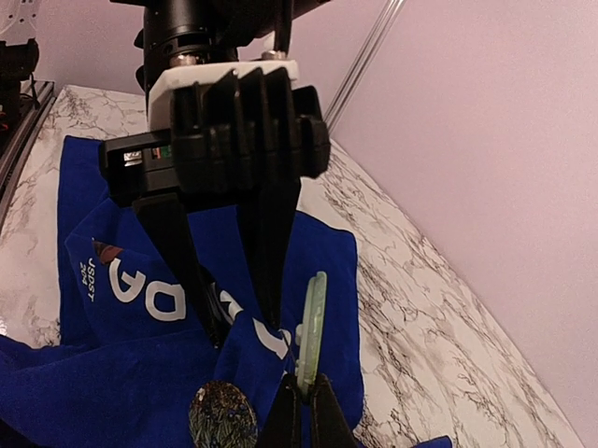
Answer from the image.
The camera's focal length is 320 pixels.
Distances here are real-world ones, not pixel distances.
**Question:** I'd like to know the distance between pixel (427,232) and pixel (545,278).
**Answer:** 27.4 cm

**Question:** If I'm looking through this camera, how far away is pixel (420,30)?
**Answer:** 65.9 cm

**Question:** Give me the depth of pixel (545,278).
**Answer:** 44.2 cm

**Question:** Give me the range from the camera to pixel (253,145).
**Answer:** 6.2 cm

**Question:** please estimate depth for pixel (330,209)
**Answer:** 54.2 cm

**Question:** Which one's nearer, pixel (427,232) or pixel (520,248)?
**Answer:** pixel (520,248)

